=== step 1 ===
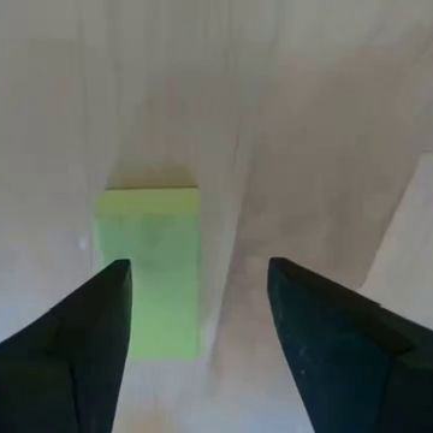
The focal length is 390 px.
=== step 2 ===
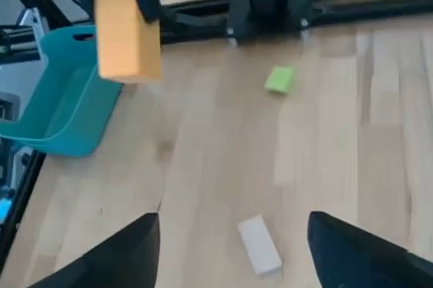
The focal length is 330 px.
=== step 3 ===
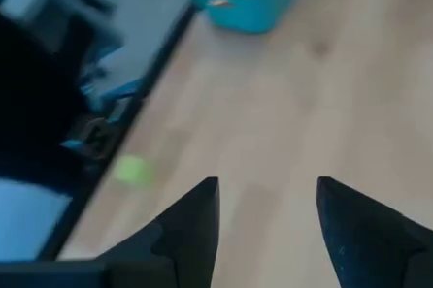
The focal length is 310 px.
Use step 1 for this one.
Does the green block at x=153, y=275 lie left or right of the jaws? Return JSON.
{"estimate": "left"}
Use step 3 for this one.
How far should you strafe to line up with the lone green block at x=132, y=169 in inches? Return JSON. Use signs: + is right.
{"right_in": -5.7}
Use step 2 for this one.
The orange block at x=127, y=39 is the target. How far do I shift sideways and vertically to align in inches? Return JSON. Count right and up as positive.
{"right_in": -2.5, "up_in": 2.5}
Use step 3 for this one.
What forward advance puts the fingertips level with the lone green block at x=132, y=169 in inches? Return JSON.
{"estimate_in": 9.7}
